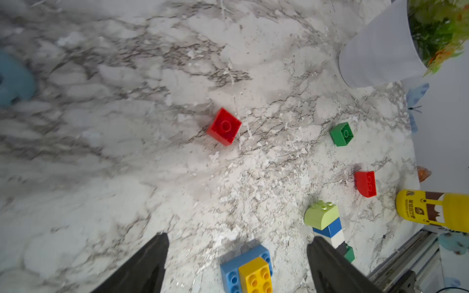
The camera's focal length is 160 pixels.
1. In the camera's picture, would you move the gripper up or down to point at the yellow brick at (x=254, y=272)?
down
2. you're the gripper. is the small green brick at (x=321, y=214) less than 0.3 m from your fingertips? True or false?
true
3. Left or right: which way must the jaws travel to line up with the white flower pot at (x=378, y=58)?
right
4. distance from camera to the white flower pot at (x=378, y=58)?
0.287 m
5. The yellow brick at (x=254, y=272) is on the left or the right of the end effector?
right
6. Is the white flower pot at (x=378, y=58) higher or lower than the gripper's aim point in the wrist camera, and by what distance?
up 0.091 m
